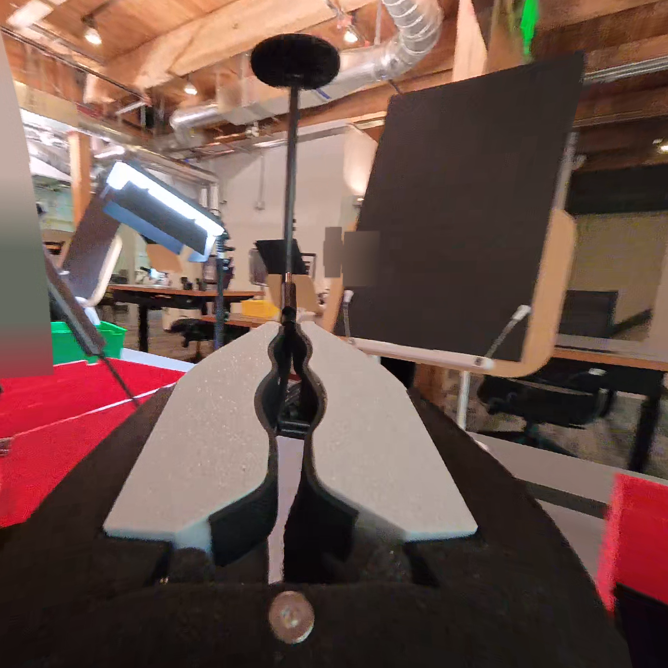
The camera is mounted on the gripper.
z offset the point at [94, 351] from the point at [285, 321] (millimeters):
52
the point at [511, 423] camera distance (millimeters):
2873
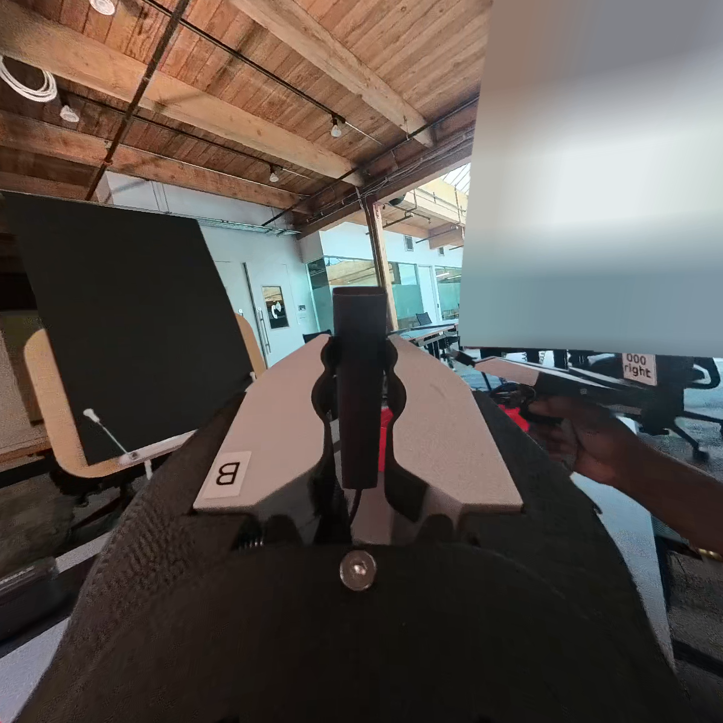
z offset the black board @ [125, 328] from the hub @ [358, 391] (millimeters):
369
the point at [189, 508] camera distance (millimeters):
64
